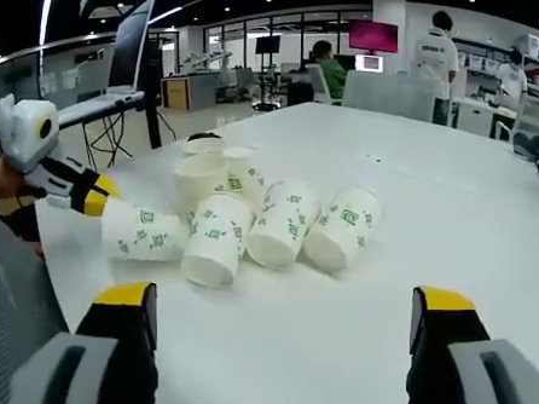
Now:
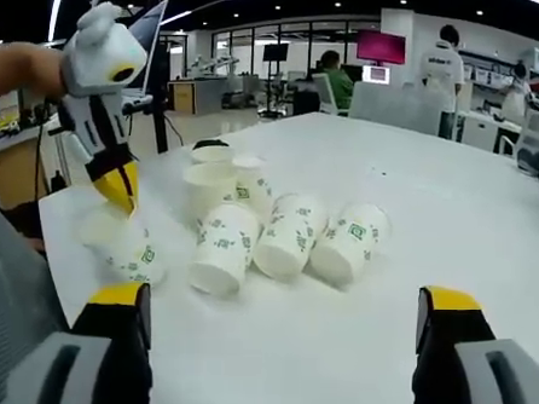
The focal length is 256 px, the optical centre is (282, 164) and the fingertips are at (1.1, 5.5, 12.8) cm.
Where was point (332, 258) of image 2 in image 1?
[326, 245]
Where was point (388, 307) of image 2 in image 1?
[383, 294]
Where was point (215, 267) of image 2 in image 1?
[208, 259]
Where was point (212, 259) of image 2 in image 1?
[203, 250]
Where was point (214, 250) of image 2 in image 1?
[205, 241]
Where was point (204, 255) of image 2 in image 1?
[196, 246]
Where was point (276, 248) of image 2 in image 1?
[268, 237]
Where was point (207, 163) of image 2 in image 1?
[197, 155]
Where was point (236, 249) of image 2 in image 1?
[228, 239]
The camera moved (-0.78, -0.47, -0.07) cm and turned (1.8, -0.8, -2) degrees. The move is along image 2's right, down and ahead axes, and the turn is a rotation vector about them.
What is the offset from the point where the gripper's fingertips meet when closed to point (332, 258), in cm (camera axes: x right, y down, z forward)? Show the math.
Same point in image 1: (326, 245)
Lens distortion: small
Without the rotation = (326, 245) rotated by (-1.8, 0.8, 2) degrees = (327, 256)
Disparity in x = 327 - 332 = -5 px, too small to triangulate
Depth ~ 24.3 cm
Right of the camera ~ 5.1 cm
Down from the camera ~ 9.5 cm
Offset = (right, down, depth) - fingertips = (5.1, 9.5, 24.3) - (1.1, 5.5, 12.8) = (4.0, 4.0, 11.5) cm
Between the fingers? no
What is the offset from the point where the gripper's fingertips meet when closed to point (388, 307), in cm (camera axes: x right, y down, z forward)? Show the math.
Same point in image 1: (383, 294)
Lens distortion: too large to triangulate
Depth ~ 21.9 cm
Right of the camera ~ 11.0 cm
Down from the camera ~ 14.9 cm
Offset = (right, down, depth) - fingertips = (11.0, 14.9, 21.9) - (1.1, 5.5, 12.8) = (9.9, 9.4, 9.1) cm
Between the fingers? no
